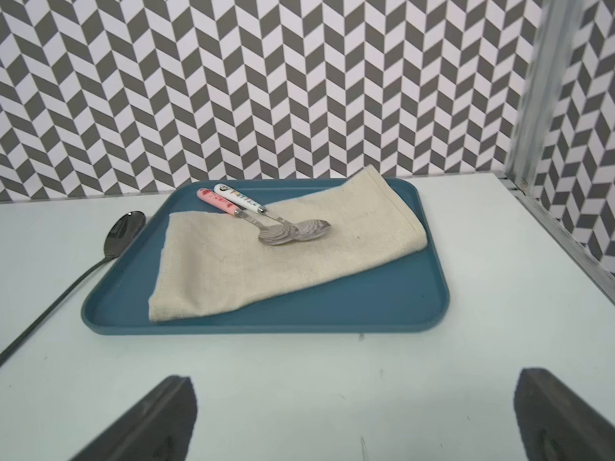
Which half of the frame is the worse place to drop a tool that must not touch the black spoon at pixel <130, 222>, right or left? left
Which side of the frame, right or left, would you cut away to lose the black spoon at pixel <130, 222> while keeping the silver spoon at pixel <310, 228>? left
